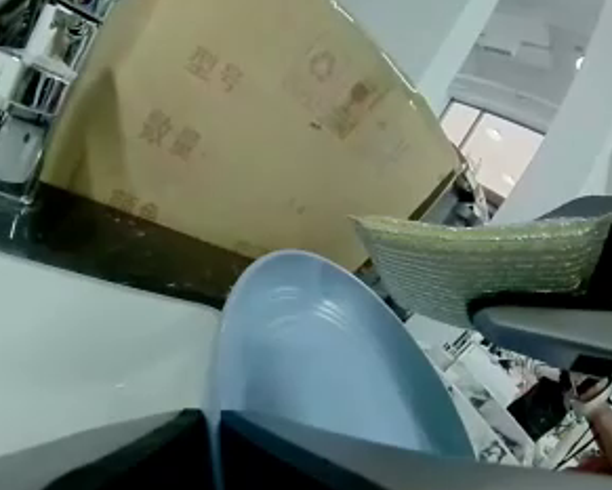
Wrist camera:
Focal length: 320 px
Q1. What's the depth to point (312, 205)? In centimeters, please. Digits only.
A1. 43.4

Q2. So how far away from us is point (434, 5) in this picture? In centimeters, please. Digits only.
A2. 72.9

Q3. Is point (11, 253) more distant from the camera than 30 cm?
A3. no

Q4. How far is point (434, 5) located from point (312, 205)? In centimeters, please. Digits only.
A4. 71.5

